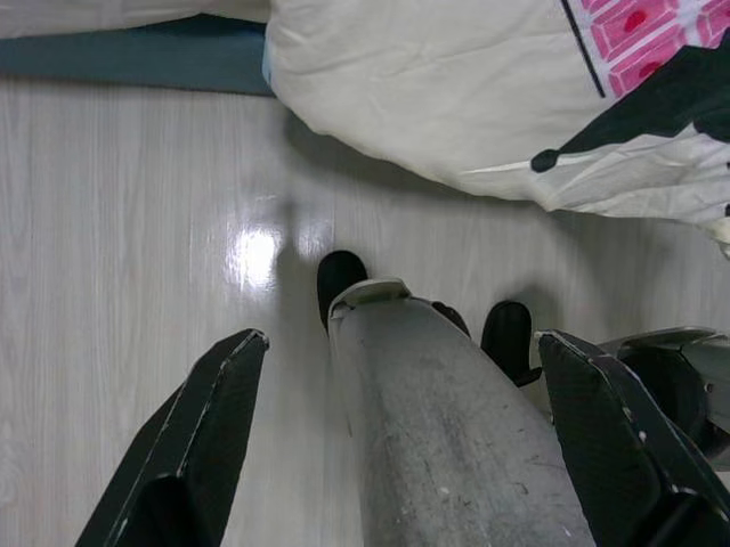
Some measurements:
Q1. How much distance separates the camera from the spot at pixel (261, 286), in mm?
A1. 619 mm or so.

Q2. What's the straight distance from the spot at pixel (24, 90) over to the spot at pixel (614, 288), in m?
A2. Approximately 0.833 m.

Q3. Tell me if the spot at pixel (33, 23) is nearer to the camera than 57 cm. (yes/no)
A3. yes

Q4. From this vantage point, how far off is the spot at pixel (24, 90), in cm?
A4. About 57.5 cm from the camera.

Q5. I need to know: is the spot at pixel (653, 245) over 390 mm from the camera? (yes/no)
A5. yes

